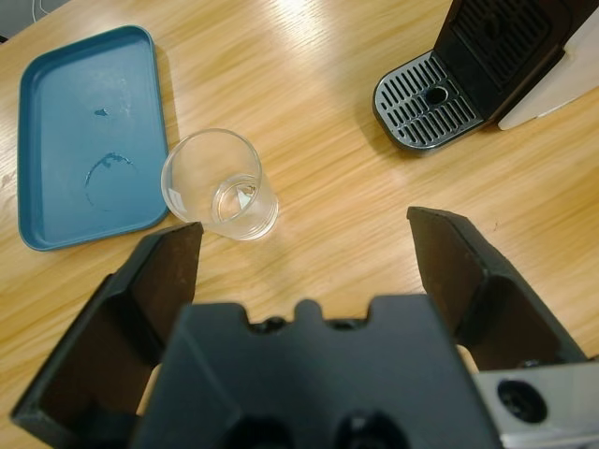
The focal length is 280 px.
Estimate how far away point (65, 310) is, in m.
0.274
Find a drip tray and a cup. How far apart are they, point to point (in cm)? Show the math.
Drip tray: pixel (423, 108), depth ≈ 24.8 cm
Cup: pixel (215, 184), depth ≈ 27.2 cm
Difference across the image ≈ 20.4 cm
Depth difference = 27.2 - 24.8 = 2.4 cm
Straight-line distance = √(difference across the image² + depth difference²) = √(20.4² + 2.4²) = 20.5 cm
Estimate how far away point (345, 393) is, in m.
0.043
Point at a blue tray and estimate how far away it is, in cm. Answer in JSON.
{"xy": [94, 149], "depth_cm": 29.7}
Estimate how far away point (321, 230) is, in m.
0.264
